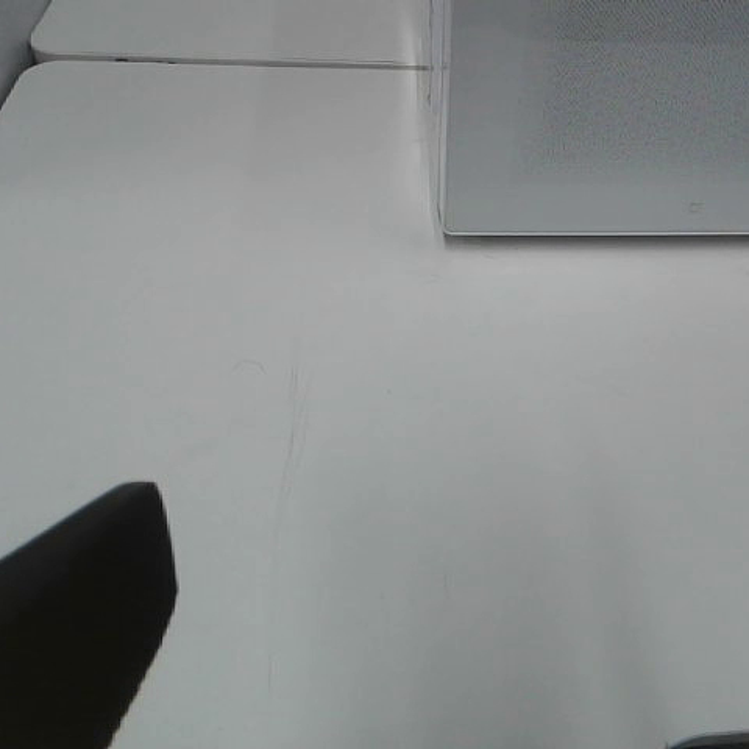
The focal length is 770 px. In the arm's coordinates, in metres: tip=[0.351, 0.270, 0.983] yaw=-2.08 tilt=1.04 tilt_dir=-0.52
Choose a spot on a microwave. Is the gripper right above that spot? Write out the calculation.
Microwave: pixel (592, 116)
Going straight down, the gripper lands: below the image
Offset right in the image ≈ 0.067 m
Offset up in the image ≈ 0.346 m
Image right, in the arm's axes = (cos(yaw), sin(yaw)) = (cos(-2.08), sin(-2.08)) = (-0.487, -0.873)
Image up, in the arm's axes = (-sin(yaw), cos(yaw)) = (0.873, -0.487)
Move = offset right × image right + offset up × image up = 0.067 × (-0.487, -0.873) + 0.346 × (0.873, -0.487) = (0.269, -0.227) m
Goal = tip + move = (0.351, 0.270) + (0.269, -0.227) = (0.620, 0.043) m
Length of the move = √(0.269² + (-0.227)²) = 0.352 m
Lined up (within 0.02 m)? 0.352 ≥ 0.02, so no
